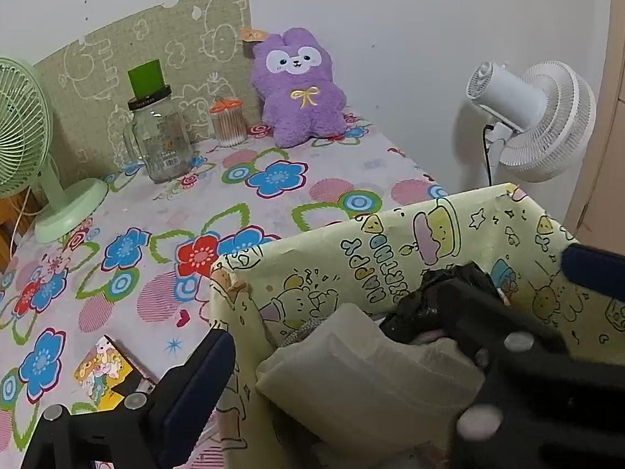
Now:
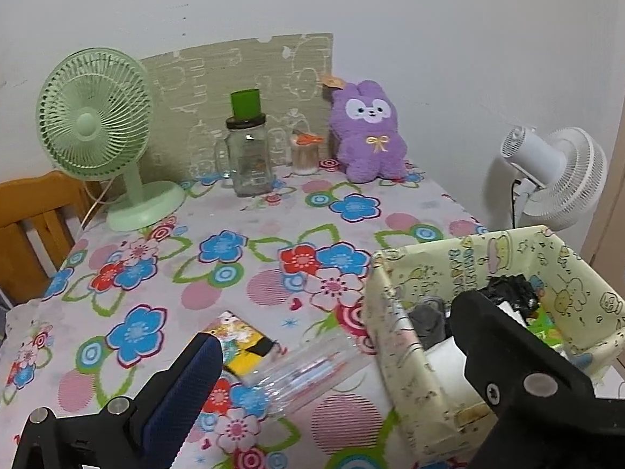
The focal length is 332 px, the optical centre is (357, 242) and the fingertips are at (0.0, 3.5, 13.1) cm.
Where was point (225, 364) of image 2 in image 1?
[94, 406]
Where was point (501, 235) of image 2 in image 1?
[437, 205]
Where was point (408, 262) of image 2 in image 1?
[272, 269]
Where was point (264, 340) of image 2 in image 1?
[133, 374]
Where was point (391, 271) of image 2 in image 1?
[244, 286]
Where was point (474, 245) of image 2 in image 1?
[387, 228]
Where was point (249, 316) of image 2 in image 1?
[134, 337]
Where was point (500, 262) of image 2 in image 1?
[440, 247]
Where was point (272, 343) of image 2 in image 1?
[140, 378]
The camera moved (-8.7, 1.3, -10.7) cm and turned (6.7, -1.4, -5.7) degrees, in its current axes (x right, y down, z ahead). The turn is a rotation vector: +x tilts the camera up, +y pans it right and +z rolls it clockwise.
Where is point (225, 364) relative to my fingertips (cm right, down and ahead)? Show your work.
Same point in image 1: (94, 406)
Lens distortion: too large to triangulate
Estimated depth ≈ 26.6 cm
Right of the camera ≈ -11.9 cm
Down from the camera ≈ 10.9 cm
Offset = (right, down, depth) - fingertips = (-11.9, 10.9, 26.6) - (0.0, 3.5, 13.1) = (-11.9, 7.4, 13.5) cm
Between the fingers? no
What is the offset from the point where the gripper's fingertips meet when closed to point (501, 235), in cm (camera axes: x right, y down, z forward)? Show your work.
Same point in image 1: (437, 205)
Lens distortion: too large to triangulate
Estimated depth ≈ 29.8 cm
Right of the camera ≈ 13.9 cm
Down from the camera ≈ -0.7 cm
Offset = (right, down, depth) - fingertips = (13.9, -0.7, 29.8) - (0.0, 3.5, 13.1) = (13.9, -4.2, 16.7) cm
Between the fingers? no
